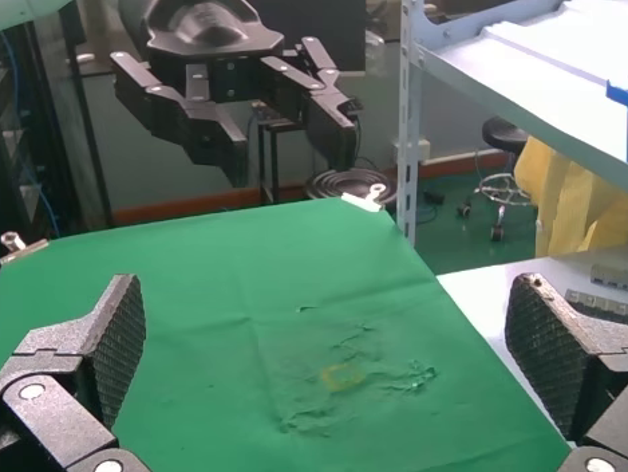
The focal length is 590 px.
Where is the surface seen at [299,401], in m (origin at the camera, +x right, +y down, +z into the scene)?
(-0.015, 0.161, 0.563)

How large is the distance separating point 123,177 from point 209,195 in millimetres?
362

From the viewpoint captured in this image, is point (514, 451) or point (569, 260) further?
point (569, 260)

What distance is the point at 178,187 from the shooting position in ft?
8.119

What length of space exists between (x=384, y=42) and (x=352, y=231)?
5.300 ft

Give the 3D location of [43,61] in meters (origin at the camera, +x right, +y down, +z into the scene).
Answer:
(-0.863, -0.556, 1.845)

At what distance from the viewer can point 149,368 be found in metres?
0.605

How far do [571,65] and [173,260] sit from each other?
0.522 metres

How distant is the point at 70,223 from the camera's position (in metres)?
2.140

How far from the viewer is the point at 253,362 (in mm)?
611

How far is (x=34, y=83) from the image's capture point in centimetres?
186.9

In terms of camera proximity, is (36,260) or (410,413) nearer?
(410,413)

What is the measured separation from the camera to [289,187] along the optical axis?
8.429 feet

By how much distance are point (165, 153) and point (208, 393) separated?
1946 mm

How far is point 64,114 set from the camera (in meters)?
1.993

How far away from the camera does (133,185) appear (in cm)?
242.0

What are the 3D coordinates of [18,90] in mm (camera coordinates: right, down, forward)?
(-957, -468, 1863)

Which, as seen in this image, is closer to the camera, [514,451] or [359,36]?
[514,451]

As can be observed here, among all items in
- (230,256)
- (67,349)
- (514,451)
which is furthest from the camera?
(230,256)

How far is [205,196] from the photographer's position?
8.265 feet

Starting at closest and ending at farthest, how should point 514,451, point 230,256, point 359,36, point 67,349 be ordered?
1. point 67,349
2. point 514,451
3. point 230,256
4. point 359,36

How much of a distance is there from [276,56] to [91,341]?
27.1cm

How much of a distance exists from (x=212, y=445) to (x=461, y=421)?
0.756ft
